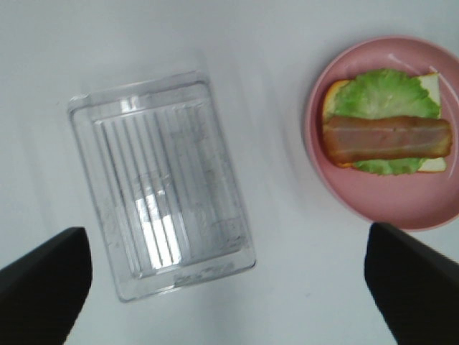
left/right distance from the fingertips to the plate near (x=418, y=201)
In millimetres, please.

Right by 213 millimetres

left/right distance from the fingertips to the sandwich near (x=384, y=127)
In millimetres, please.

Right by 166 millimetres

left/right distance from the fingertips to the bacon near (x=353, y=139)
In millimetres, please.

Right by 132 millimetres

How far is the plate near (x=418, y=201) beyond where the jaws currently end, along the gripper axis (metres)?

About 0.246 metres

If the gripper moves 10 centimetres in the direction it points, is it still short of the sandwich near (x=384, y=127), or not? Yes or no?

Yes

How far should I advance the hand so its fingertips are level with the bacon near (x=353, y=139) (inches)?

About 9.6 inches

